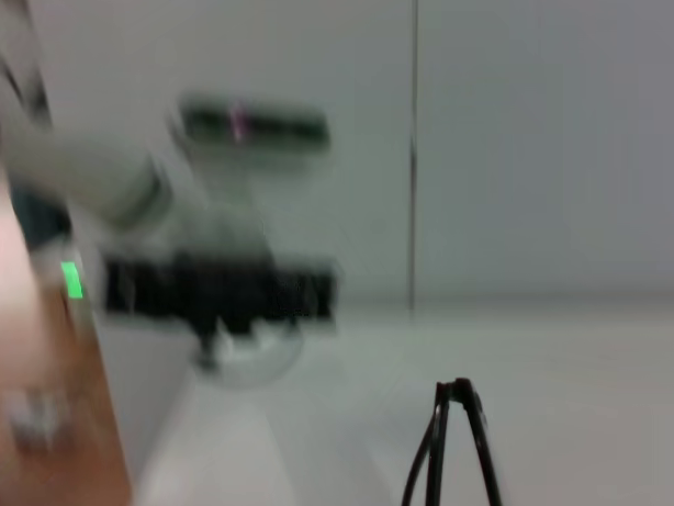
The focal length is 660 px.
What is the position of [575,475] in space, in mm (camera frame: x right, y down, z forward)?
(166, 155, 464)

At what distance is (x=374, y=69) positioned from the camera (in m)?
0.644

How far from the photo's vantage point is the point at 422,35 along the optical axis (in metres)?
0.631

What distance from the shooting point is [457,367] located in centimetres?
58.8

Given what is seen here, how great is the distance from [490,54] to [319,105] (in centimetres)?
17.0

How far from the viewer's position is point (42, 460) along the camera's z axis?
1392mm

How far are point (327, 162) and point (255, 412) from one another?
10.67 inches

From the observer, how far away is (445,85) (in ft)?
2.137

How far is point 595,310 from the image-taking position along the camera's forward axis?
0.681 m

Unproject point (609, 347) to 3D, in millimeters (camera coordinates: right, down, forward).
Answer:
(251, 87, 614)

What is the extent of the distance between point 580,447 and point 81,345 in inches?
63.56

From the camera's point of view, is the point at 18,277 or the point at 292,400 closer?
the point at 292,400

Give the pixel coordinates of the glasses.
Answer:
(436, 454)

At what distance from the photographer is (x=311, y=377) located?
0.579 metres

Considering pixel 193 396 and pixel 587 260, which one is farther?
pixel 587 260

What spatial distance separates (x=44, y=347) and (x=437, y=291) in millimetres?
1442

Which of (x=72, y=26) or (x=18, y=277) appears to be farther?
(x=18, y=277)

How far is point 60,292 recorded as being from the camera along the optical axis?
6.930 ft
